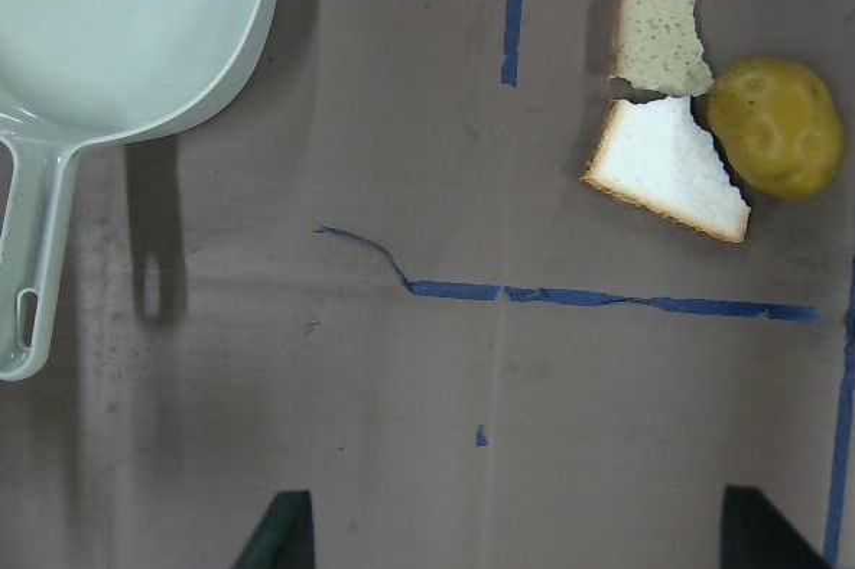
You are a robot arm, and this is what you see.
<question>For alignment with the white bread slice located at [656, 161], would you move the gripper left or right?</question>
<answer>right</answer>
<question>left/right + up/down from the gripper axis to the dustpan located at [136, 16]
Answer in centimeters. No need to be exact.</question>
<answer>22 centimeters left, 18 centimeters up</answer>
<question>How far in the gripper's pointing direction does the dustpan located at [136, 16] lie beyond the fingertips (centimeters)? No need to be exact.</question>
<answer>29 centimeters</answer>
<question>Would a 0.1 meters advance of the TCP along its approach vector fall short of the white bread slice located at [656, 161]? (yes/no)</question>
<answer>yes</answer>
